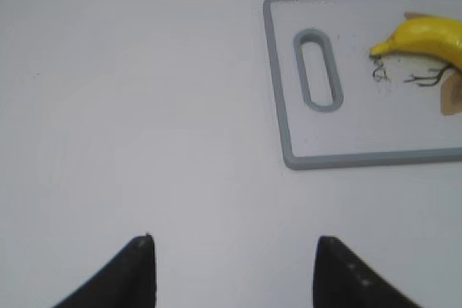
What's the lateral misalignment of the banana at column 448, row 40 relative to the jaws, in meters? Right by 0.219 m.
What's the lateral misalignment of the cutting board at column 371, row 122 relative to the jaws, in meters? Right by 0.138 m.
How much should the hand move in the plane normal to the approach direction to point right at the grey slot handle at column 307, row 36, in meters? Right by 0.086 m / up by 0.036 m.
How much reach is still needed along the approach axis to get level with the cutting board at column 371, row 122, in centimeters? 29.2 cm.
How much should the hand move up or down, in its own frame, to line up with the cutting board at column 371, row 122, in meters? Down by 0.038 m.
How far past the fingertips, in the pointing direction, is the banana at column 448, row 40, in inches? 13.2 in.
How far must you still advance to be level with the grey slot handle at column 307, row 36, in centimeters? 38.3 cm.
